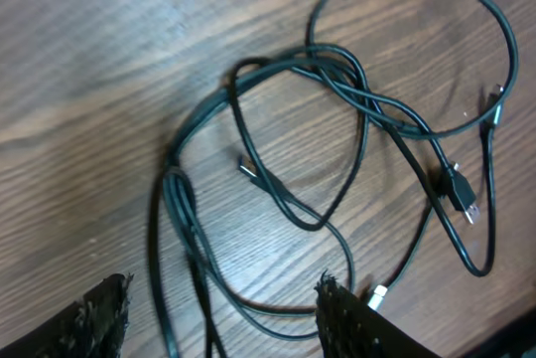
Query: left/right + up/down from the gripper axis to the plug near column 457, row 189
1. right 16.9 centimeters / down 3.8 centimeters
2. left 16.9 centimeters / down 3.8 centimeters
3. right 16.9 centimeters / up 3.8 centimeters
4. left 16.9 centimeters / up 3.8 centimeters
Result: 1
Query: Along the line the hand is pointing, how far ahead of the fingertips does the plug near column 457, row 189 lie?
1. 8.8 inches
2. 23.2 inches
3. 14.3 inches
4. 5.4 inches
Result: 4
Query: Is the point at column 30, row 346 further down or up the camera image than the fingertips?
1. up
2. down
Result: 2
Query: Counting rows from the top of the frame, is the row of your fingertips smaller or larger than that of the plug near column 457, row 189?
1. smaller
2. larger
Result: 2
